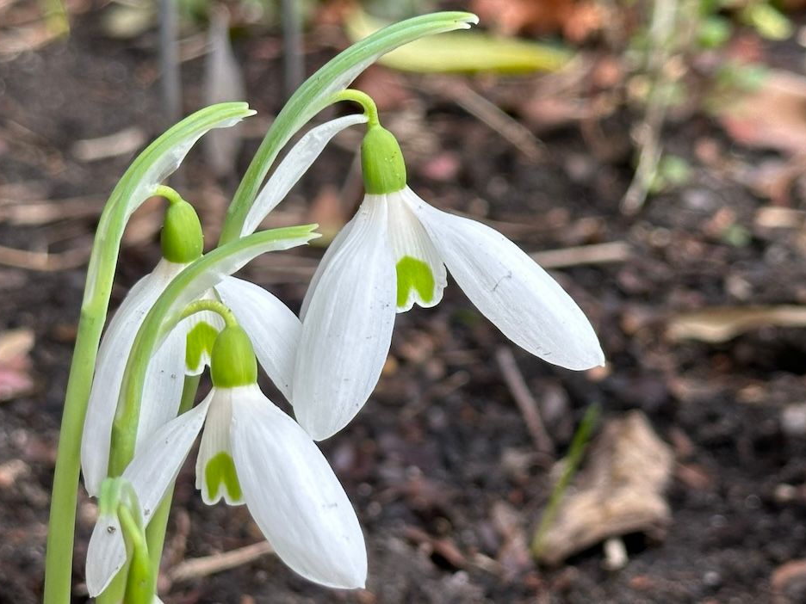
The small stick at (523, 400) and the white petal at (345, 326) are 17 centimeters apart.
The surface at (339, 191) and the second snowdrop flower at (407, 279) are 25 centimeters apart.
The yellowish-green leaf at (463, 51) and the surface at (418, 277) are 30 centimeters apart.
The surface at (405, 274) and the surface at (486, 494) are 13 centimeters apart.
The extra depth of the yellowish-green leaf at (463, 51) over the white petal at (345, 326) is 30 centimeters.
